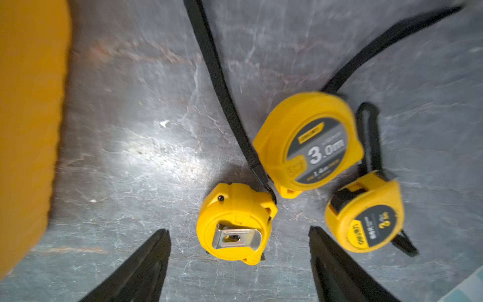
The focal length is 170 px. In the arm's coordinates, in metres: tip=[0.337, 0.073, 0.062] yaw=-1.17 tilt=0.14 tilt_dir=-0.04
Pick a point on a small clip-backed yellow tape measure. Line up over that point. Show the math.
Small clip-backed yellow tape measure: pixel (235, 225)
Spot straight below the gripper: (236, 209)
Error right in the image ≈ -0.002 m
Error up in the image ≈ -0.012 m
Image right, in the arm's axes = (cos(yaw), sin(yaw)) = (cos(-1.17), sin(-1.17)) = (0.390, -0.921)
Image up, in the arm's axes = (-sin(yaw), cos(yaw)) = (0.921, 0.390)
Move = error right × image right + error up × image up = -0.002 × (0.390, -0.921) + (-0.012) × (0.921, 0.390) = (-0.012, -0.003) m
Target = tip + move = (0.337, 0.073) + (-0.012, -0.003) = (0.325, 0.070) m
Distance to move = √((-0.012)² + (-0.003)²) = 0.012 m
Lined up before the move (within 0.02 m)? 0.012 < 0.02, so yes
